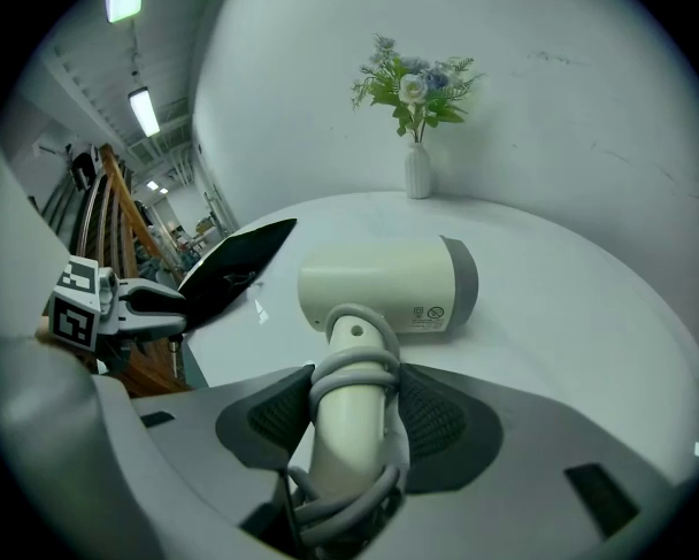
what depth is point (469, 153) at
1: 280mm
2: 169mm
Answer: 1: 280mm
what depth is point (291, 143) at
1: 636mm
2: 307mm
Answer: 1: 636mm
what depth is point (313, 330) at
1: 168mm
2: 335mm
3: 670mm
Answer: 1: 168mm
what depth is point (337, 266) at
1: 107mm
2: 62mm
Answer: 1: 107mm
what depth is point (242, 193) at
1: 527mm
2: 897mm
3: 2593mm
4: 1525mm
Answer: 4: 1525mm
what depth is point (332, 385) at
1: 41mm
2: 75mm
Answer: 2: 75mm
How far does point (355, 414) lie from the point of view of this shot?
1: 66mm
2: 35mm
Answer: 1: 66mm
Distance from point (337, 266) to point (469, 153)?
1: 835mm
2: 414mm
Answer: 2: 414mm
